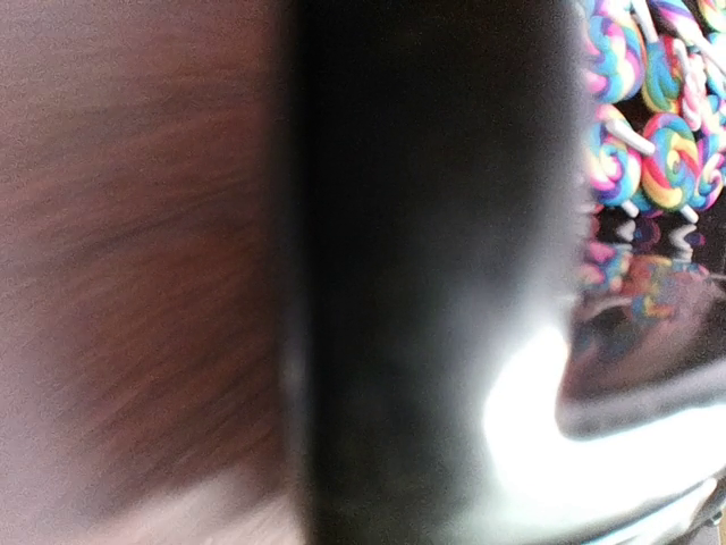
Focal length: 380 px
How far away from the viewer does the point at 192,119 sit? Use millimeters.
About 64 mm
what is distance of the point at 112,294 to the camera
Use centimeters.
About 6.4 cm
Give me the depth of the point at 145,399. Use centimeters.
About 7.3 cm
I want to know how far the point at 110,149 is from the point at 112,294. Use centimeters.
About 2.8 cm
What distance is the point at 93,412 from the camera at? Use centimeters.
About 6.6 cm
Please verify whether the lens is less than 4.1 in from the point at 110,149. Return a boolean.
True
